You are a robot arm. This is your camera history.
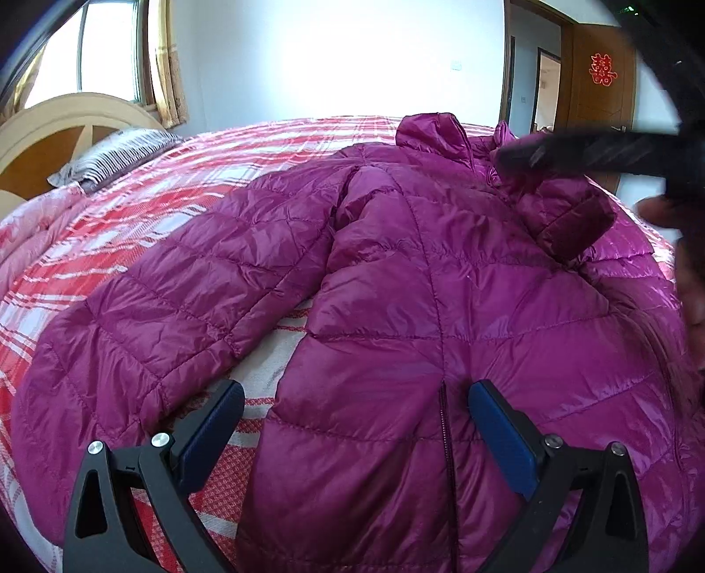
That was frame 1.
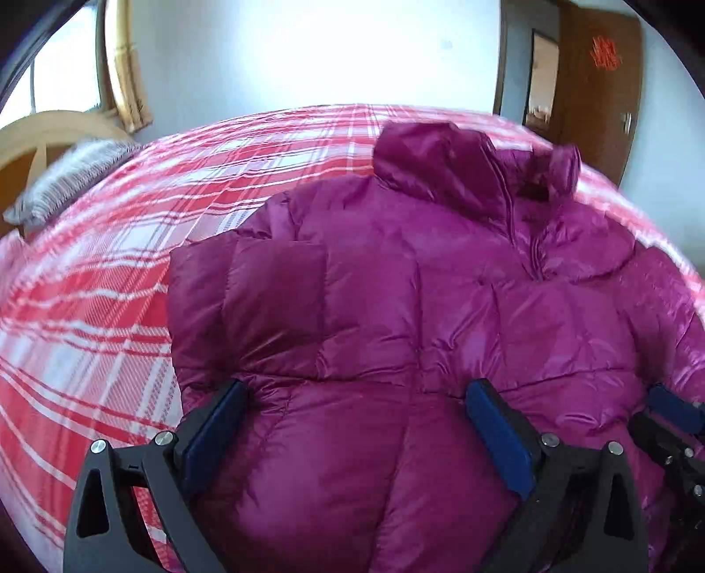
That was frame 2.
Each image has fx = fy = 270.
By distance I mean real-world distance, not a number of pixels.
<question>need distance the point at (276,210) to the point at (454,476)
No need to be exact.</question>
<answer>Roughly 18 cm in a straight line.</answer>
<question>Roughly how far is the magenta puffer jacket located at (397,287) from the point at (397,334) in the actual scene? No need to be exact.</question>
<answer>Straight line: 2 cm.</answer>
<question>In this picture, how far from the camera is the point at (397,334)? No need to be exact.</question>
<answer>Maybe 11 cm.</answer>
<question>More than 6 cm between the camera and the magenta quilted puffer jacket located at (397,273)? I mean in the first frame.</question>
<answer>Yes</answer>
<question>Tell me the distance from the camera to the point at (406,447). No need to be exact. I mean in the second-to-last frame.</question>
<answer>Approximately 9 cm.</answer>
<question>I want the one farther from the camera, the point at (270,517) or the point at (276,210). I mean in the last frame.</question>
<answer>It's the point at (276,210).</answer>
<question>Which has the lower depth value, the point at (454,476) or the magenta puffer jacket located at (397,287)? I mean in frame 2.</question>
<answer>The point at (454,476) is closest.</answer>
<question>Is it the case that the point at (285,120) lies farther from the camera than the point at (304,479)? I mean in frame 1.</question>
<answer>Yes</answer>
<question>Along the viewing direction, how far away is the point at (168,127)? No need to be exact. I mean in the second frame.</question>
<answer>Somewhere near 137 cm.</answer>
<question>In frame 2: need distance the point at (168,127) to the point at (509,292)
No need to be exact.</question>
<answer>It's about 235 cm.</answer>
